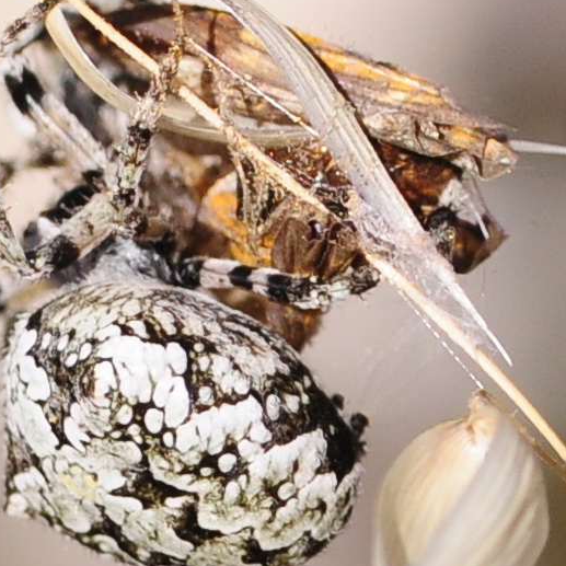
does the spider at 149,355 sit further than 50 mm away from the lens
No
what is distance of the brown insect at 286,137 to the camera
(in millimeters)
41 mm
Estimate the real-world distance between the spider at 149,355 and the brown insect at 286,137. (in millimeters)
9 mm
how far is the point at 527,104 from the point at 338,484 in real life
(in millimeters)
17 mm
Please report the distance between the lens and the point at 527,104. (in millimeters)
48 mm
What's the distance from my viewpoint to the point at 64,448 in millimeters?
40 mm
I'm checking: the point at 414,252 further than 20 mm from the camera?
Yes
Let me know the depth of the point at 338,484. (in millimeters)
40 mm
